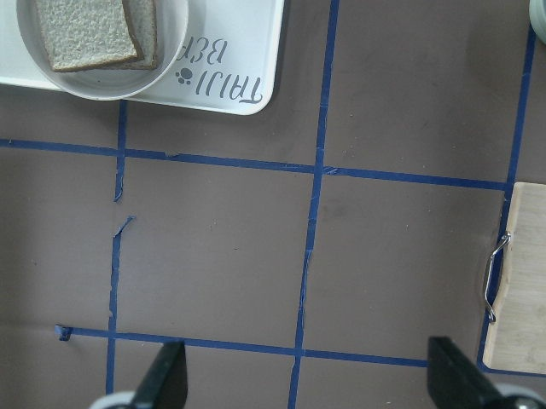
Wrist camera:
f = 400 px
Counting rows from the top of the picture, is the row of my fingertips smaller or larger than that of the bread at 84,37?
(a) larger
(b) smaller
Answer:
(a)
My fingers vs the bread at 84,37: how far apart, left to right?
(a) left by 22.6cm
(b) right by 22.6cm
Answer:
(a)
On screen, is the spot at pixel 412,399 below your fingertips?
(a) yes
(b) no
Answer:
(a)
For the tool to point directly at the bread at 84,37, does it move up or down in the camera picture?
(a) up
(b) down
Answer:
(a)
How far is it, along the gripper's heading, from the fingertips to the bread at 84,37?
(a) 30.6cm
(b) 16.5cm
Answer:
(a)
